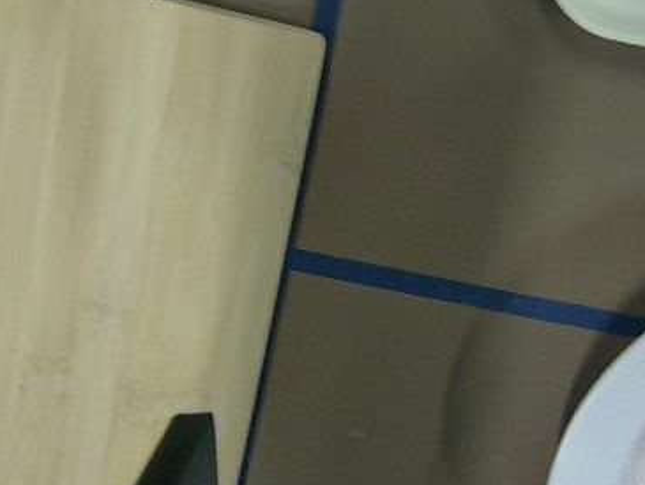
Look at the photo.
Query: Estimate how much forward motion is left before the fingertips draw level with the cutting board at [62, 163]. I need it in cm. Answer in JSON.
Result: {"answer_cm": 16.1}
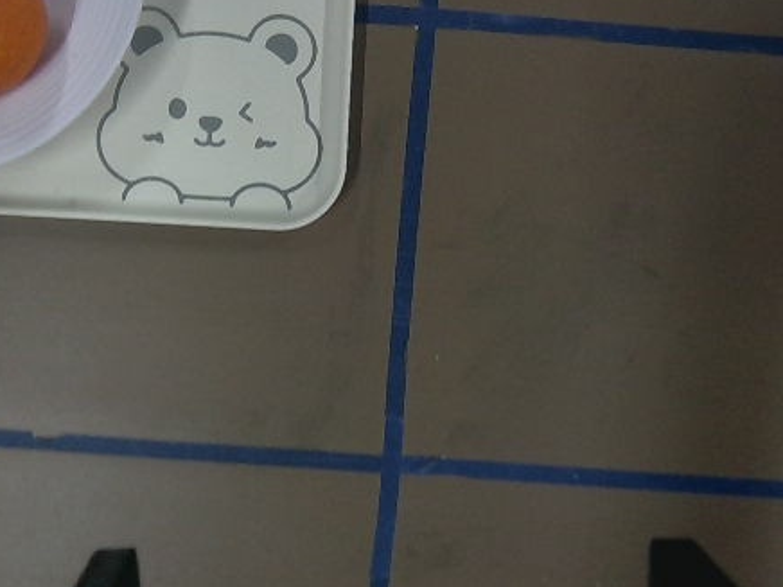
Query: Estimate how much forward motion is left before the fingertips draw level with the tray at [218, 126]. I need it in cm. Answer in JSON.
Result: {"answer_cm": 28.3}
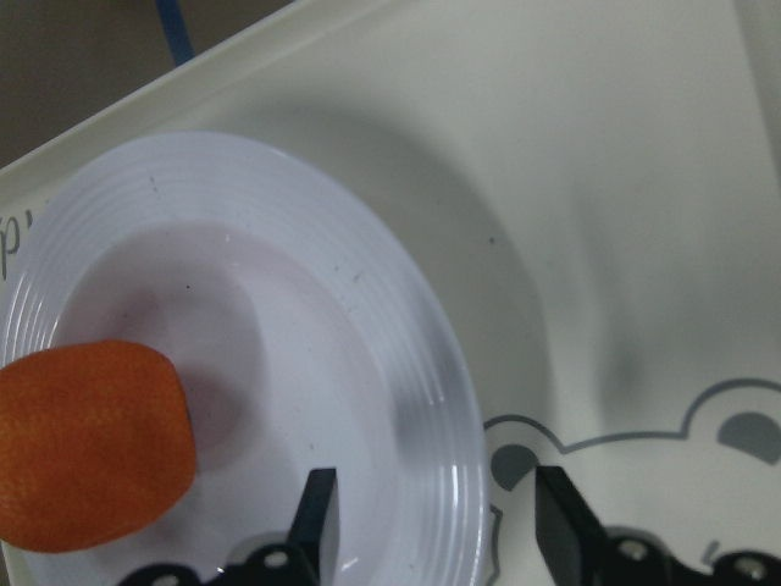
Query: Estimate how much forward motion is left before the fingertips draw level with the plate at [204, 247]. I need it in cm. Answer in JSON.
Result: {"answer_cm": 5.6}
